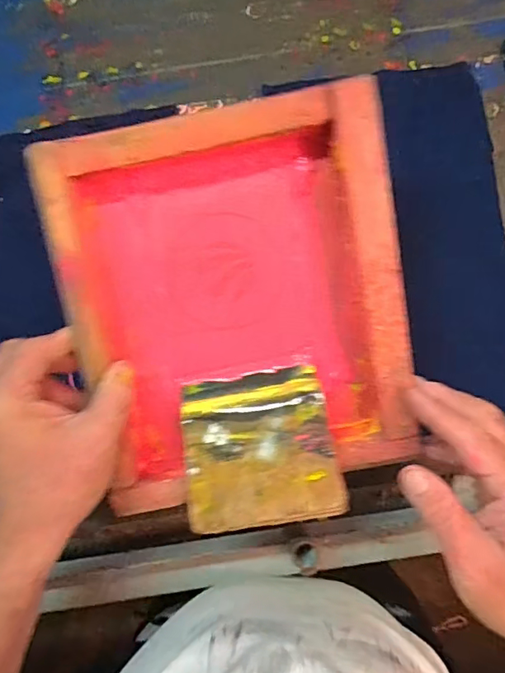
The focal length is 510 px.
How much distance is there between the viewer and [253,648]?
0.32 meters

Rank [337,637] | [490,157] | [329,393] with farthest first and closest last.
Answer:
[490,157] > [329,393] > [337,637]

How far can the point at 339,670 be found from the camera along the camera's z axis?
0.31 meters

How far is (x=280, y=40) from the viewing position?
511 mm

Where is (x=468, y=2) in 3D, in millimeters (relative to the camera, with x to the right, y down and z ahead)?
(217, -336, 511)

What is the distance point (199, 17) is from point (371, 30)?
0.576 ft

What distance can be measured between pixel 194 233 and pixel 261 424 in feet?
0.49

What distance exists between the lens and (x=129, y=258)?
0.37 m

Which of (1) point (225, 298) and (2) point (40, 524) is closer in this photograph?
(2) point (40, 524)

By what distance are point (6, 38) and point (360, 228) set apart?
43.9cm

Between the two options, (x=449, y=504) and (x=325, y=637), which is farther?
(x=325, y=637)

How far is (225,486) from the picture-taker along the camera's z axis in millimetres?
344

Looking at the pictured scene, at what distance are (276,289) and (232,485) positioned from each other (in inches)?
5.77

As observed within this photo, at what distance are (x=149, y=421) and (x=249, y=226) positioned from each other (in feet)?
0.55

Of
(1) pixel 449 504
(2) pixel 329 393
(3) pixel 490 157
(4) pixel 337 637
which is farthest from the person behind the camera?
(3) pixel 490 157

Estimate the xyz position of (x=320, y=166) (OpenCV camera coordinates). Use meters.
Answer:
(0.049, -0.122, 0.363)

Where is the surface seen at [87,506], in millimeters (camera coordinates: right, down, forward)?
(-106, 110, 326)

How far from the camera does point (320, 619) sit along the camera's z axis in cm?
35.9

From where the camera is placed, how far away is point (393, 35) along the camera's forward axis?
0.51 metres

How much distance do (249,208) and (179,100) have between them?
20.0 centimetres

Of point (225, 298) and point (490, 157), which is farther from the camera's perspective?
point (490, 157)

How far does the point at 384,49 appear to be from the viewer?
0.51 m

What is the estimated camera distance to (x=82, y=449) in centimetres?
31.4
